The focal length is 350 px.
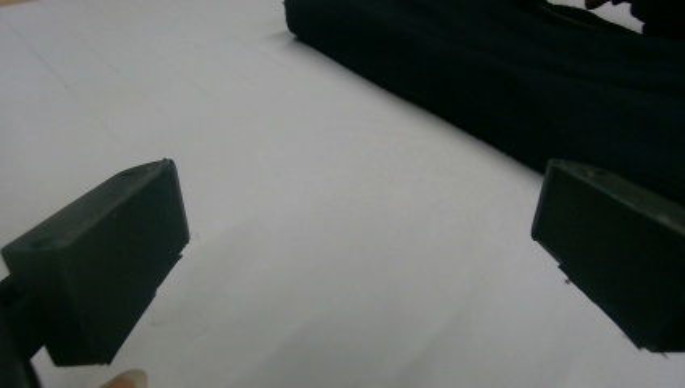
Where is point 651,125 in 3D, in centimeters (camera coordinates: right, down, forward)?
(18.2, -4.1, 20.4)

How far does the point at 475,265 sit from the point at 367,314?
0.175 ft

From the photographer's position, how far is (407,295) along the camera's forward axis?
0.139m

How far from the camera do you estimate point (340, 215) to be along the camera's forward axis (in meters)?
0.164

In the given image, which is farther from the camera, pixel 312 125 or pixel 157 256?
pixel 312 125

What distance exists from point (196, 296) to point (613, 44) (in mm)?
370

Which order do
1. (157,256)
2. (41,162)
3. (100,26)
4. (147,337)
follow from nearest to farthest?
(157,256)
(147,337)
(41,162)
(100,26)

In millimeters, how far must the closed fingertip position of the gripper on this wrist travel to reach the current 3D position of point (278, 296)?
59

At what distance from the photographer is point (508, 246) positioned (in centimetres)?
15.9

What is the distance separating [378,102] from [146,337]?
18.1 cm

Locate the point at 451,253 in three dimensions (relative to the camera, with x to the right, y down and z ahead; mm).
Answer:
(48, 26, 154)

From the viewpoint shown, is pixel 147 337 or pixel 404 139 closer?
pixel 147 337

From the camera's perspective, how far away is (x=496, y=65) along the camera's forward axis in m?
0.215

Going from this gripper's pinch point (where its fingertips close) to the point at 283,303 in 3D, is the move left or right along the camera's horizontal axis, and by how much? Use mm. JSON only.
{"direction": "left", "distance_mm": 27}

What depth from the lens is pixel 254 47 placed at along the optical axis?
0.890 ft

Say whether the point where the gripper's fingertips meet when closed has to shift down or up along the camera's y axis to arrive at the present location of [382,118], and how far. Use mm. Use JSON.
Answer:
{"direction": "up", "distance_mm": 43}

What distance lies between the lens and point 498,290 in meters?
0.144

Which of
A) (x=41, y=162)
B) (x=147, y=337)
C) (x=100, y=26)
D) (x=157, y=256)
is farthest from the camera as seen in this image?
(x=100, y=26)

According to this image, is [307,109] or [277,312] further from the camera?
[307,109]

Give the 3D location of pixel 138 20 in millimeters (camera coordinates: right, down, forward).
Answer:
(-171, -145, 290)

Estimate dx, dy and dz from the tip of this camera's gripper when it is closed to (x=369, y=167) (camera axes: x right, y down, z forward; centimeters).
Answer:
(0.9, -1.0, 8.1)

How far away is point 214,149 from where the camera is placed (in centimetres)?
18.8

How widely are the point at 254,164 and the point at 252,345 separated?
0.093 metres

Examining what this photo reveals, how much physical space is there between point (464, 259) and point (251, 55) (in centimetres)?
21.1

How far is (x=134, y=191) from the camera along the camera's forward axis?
0.068 m

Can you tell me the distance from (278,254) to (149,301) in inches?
3.03

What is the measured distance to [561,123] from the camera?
19.9 cm
